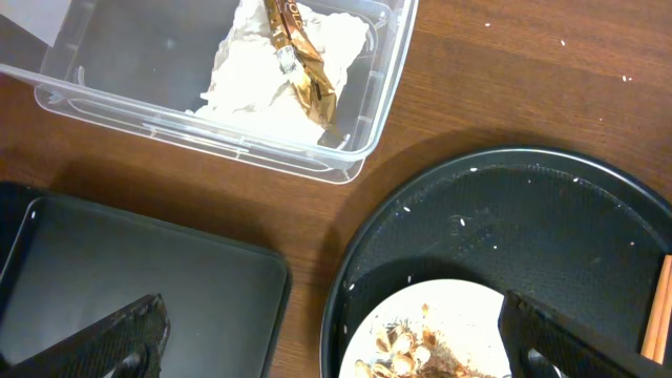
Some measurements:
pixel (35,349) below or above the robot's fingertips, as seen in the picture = below
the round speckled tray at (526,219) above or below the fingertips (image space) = above
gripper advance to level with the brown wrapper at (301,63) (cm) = 24
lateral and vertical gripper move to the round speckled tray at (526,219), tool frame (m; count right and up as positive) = [0.18, -0.09]
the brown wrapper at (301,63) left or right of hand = left
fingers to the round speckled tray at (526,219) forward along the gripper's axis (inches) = 8
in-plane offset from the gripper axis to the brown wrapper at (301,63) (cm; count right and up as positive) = [-3, 4]
